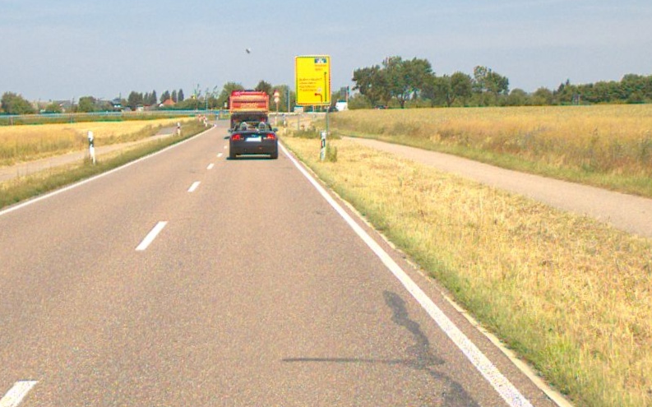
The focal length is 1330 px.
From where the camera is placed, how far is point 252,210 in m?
21.7

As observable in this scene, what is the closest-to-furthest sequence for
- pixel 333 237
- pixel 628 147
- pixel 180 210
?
pixel 333 237 → pixel 180 210 → pixel 628 147

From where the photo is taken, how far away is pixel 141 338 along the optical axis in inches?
365

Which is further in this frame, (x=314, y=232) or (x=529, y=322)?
(x=314, y=232)

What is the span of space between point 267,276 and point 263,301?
1629mm

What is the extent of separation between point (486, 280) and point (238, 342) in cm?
370

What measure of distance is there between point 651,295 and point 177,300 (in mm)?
4349

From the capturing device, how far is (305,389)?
757 cm

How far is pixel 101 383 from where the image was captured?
7.68 metres

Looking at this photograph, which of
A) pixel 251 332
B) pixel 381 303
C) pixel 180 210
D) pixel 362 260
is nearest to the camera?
pixel 251 332

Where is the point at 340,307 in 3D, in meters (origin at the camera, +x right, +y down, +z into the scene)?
(0.12, 0.80, 10.78)

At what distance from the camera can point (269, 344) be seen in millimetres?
9063

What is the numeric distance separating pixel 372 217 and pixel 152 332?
1068cm

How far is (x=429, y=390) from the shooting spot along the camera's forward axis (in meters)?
7.64

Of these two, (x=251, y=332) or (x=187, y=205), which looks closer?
(x=251, y=332)

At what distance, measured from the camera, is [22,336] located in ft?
30.4

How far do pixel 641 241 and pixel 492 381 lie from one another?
9.70 meters

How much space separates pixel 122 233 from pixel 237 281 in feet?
17.9

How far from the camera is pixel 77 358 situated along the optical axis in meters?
8.45

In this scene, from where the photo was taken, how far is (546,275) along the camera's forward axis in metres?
13.1

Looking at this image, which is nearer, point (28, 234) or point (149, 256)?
point (149, 256)

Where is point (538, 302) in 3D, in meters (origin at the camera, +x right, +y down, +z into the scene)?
(1.69, 0.74, 10.71)

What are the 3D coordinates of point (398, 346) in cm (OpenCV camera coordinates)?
(49, 92, 905)
